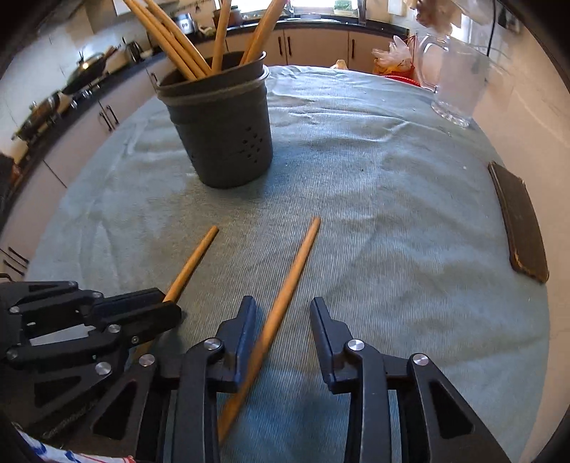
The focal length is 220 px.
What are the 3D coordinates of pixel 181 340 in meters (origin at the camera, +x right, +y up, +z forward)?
(-0.065, -0.061, 0.123)

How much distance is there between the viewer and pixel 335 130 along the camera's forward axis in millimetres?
211

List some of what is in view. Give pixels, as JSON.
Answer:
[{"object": "clear glass mug", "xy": [456, 78]}]

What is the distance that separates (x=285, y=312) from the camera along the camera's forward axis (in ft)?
0.42

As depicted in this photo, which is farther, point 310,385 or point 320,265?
point 320,265

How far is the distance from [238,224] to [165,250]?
0.06m

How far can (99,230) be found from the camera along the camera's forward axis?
0.576ft

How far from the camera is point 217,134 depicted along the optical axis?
0.13 metres

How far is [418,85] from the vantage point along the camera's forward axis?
1.631 feet

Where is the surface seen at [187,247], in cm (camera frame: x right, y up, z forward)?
(-7.1, -0.1, 15.6)

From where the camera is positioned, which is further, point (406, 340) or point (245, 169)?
point (245, 169)

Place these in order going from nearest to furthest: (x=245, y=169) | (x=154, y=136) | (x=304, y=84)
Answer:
(x=245, y=169)
(x=154, y=136)
(x=304, y=84)

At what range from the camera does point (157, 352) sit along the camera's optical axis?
119mm

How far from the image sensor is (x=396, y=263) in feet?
0.45

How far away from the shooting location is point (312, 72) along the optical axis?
320 mm

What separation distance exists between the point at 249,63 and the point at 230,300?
0.15m

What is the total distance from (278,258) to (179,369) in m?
0.10

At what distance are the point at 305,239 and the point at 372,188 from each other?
0.254ft
